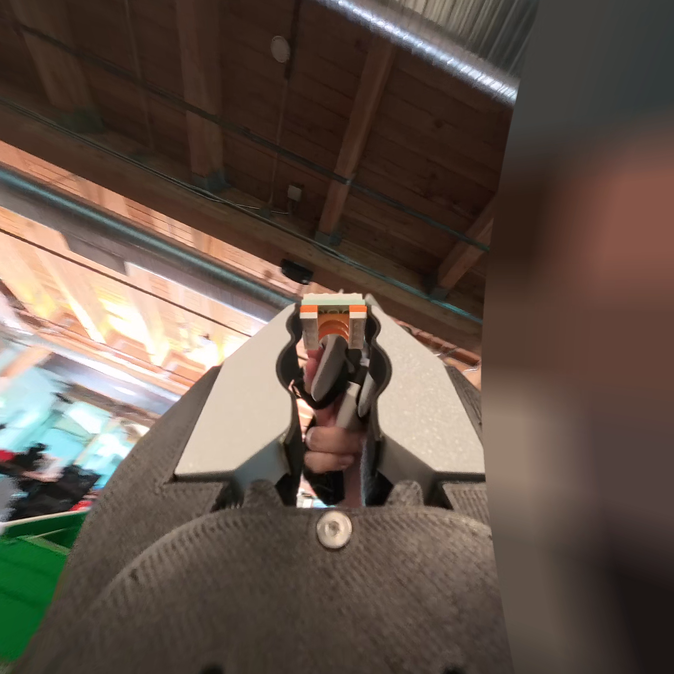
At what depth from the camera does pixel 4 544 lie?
1.104 ft

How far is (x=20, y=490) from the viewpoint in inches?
130.43

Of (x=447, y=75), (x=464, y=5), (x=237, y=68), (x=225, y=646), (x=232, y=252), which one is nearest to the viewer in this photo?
(x=225, y=646)

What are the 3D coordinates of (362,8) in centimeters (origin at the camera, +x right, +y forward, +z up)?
(11.9, 132.3, 153.5)

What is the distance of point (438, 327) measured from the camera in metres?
2.744

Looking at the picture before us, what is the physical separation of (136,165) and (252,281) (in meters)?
1.455

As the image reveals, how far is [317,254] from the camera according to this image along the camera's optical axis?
266.8cm

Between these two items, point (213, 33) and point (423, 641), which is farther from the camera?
point (213, 33)

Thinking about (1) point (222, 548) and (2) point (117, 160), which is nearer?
(1) point (222, 548)

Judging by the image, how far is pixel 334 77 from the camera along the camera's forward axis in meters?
2.022

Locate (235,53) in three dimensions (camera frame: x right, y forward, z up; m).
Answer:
(-0.745, 2.081, 2.086)

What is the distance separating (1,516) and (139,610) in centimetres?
576.1

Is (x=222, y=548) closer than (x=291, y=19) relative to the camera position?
Yes

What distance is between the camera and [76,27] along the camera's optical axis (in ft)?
7.303

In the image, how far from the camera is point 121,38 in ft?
7.210

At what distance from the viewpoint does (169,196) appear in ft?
8.242

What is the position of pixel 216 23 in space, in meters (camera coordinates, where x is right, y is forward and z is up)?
(-0.833, 1.949, 2.161)

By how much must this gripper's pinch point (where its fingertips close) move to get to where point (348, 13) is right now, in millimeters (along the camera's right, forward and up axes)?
(56, 1206, 1539)

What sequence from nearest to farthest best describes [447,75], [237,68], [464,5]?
1. [464,5]
2. [447,75]
3. [237,68]

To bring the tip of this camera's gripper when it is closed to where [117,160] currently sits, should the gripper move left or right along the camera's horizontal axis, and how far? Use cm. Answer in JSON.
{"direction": "left", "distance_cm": 198.7}

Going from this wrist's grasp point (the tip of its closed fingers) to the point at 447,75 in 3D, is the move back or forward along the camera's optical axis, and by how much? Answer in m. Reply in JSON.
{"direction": "forward", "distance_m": 1.696}

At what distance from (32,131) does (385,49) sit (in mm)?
3025

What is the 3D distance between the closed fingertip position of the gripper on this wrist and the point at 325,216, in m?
2.586

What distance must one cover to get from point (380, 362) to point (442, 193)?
272.5 centimetres

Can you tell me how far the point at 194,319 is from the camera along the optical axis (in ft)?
16.013

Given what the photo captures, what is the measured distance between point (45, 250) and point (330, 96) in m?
4.009

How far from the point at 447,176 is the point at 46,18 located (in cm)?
323.6
